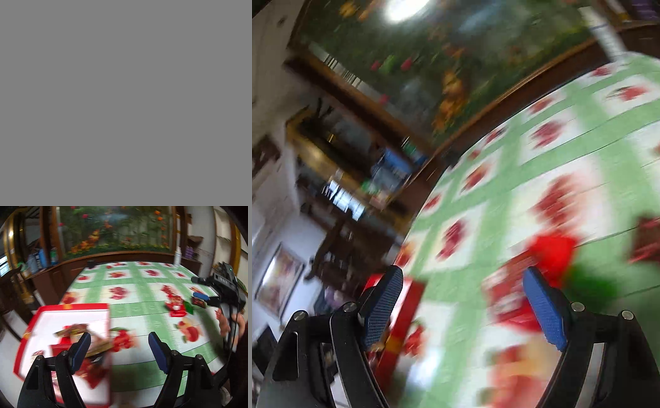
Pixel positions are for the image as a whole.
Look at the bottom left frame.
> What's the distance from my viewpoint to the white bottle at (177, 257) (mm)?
573 millimetres
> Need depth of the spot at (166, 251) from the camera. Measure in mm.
1208 millimetres
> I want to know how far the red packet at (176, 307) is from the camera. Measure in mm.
255 millimetres
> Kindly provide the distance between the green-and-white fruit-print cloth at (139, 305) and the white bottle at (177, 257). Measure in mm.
616 millimetres
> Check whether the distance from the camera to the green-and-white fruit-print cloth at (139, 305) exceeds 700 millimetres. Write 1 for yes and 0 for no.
0
